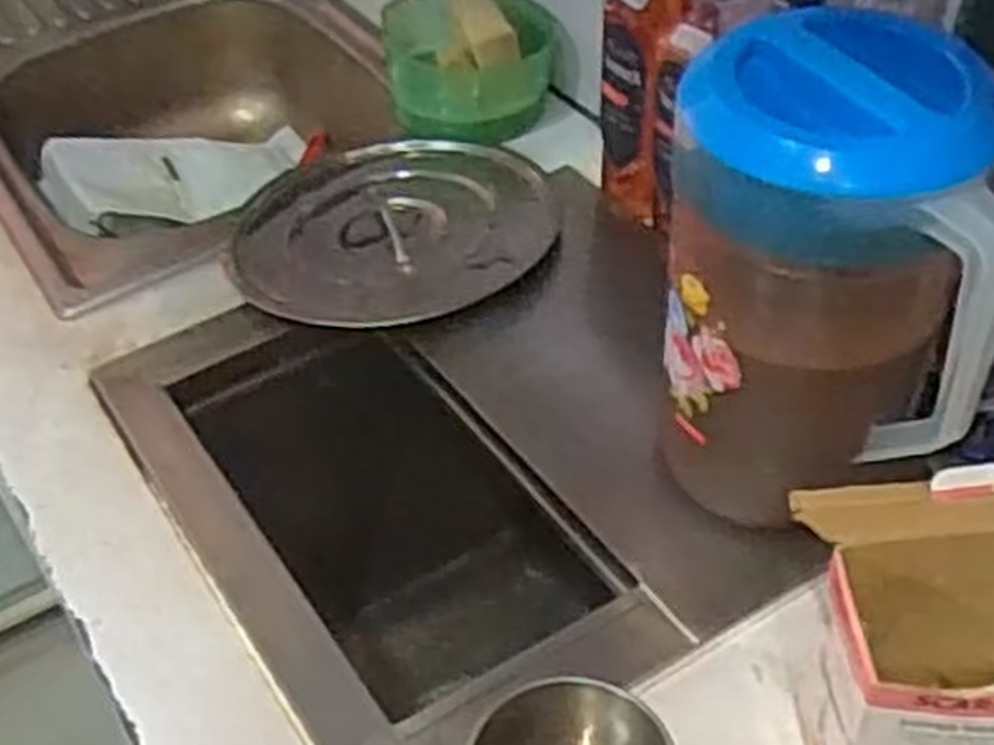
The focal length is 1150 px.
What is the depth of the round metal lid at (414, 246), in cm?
93.7
